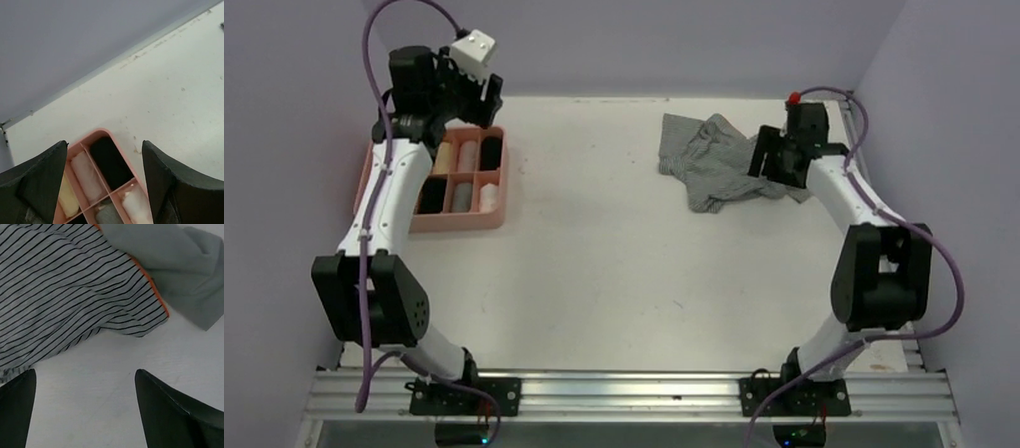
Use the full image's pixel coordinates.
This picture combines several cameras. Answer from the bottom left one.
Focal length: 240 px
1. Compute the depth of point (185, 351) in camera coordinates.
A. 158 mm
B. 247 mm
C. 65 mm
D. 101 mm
B
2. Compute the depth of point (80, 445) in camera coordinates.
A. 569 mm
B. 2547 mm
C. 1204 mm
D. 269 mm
D
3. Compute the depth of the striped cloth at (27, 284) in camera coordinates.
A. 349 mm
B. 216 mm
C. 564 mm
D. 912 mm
B
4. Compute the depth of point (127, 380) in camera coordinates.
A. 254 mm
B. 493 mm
A
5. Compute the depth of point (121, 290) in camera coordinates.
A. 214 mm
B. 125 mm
A
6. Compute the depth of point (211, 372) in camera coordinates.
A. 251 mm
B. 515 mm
A
